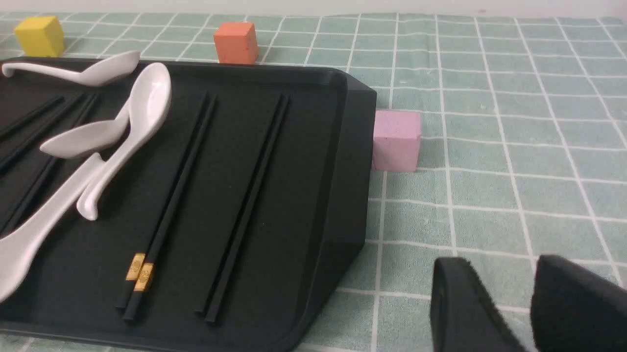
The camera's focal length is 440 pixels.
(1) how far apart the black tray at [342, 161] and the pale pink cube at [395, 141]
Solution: about 49 mm
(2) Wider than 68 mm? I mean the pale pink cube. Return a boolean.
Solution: false
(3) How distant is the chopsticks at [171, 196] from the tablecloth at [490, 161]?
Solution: about 263 mm
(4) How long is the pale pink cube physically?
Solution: about 51 mm
